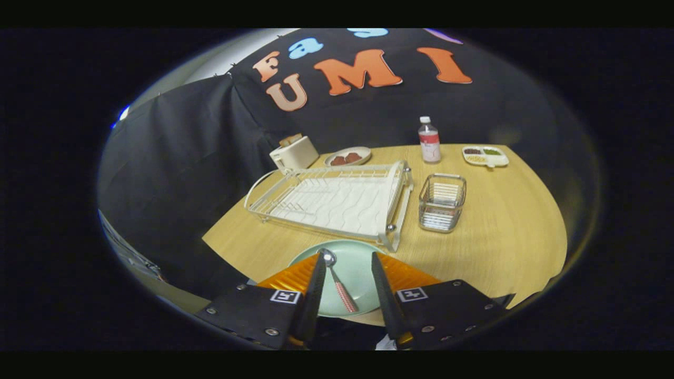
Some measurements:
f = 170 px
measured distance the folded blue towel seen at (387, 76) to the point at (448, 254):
no folded blue towel visible
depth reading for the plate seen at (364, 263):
11.1 inches
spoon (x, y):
(337, 281)
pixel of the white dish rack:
(337, 202)
